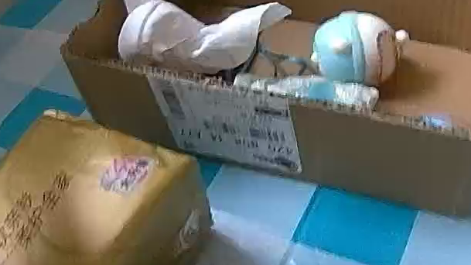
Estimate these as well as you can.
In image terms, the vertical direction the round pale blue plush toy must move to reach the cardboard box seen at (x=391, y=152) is down.
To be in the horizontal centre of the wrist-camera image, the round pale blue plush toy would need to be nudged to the left.
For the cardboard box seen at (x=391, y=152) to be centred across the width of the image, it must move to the left.
